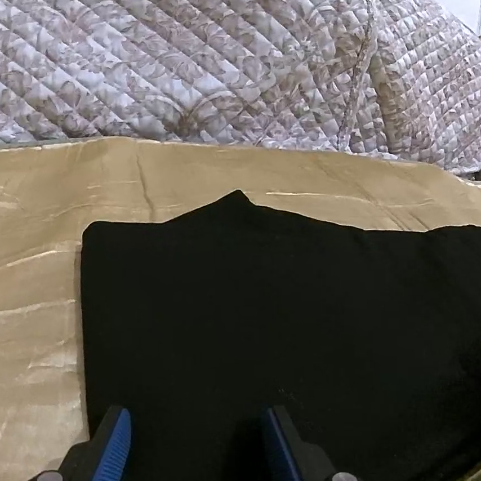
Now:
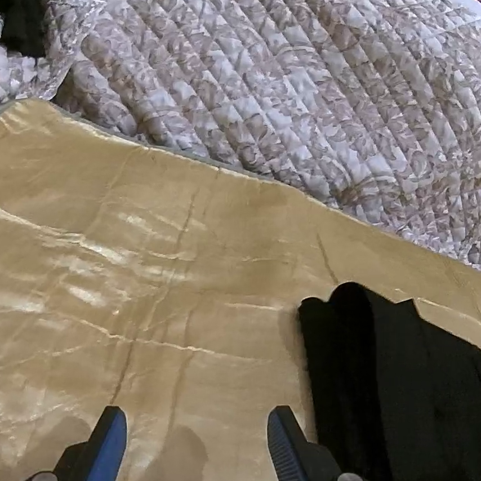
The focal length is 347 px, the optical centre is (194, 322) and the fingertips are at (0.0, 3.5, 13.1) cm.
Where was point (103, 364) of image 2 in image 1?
out of view
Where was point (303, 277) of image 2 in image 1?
[102, 212]
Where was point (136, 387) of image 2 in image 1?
out of view
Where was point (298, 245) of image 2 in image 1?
[109, 185]
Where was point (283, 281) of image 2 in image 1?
[75, 223]
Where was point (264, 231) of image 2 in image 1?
[74, 186]
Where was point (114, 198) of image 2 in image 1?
out of view
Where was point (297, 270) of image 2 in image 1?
[97, 208]
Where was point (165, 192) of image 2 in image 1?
out of view
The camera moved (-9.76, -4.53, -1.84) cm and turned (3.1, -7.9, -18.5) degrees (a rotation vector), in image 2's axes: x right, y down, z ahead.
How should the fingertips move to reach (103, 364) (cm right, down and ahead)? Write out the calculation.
In image 1: out of view, so can't triangulate
Estimated depth: about 17.3 cm
Right of the camera: about -4.7 cm
Down from the camera: about 2.1 cm
Offset = (right, down, depth) - fingertips = (-4.7, 2.1, 17.3) - (0.0, 3.5, 13.1) = (-4.7, -1.4, 4.2) cm
Between the fingers? no
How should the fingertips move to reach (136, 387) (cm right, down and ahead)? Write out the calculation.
In image 1: out of view, so can't triangulate
Estimated depth: about 16.8 cm
Right of the camera = (x - centre x) * depth / focal length = (136 - 194) * 16.8 / 347 = -2.8 cm
Down from the camera = (y - centre y) * depth / focal length = (387 - 322) * 16.8 / 347 = 3.1 cm
Offset = (right, down, depth) - fingertips = (-2.8, 3.1, 16.8) - (0.0, 3.5, 13.1) = (-2.8, -0.4, 3.7) cm
Between the fingers? no
